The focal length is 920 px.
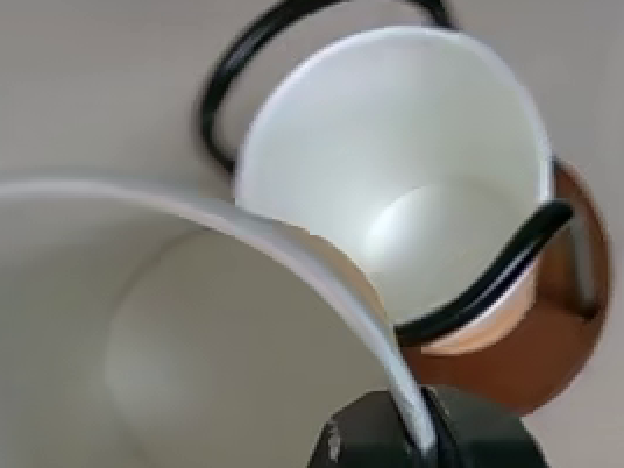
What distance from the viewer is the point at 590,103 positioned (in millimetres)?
315

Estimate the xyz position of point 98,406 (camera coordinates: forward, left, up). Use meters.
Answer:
(0.155, 0.037, -0.030)

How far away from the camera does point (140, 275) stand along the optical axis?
6.10 inches

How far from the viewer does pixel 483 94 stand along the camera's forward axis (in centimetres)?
24.3

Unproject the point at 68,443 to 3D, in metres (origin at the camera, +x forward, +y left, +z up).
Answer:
(0.145, 0.039, -0.034)

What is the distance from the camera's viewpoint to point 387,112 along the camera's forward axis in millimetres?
264

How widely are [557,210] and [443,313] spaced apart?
0.104ft

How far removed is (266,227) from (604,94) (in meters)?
0.255

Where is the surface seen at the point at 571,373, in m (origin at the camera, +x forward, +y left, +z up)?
(0.288, -0.082, -0.044)

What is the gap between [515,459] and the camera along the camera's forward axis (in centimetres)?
7.3

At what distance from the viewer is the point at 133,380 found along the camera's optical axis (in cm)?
15.9

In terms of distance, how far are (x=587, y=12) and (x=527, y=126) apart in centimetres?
11.2

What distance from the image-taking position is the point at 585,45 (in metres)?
0.321

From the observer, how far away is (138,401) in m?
0.159

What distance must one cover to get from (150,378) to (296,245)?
8.1 cm

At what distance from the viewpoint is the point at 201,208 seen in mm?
83
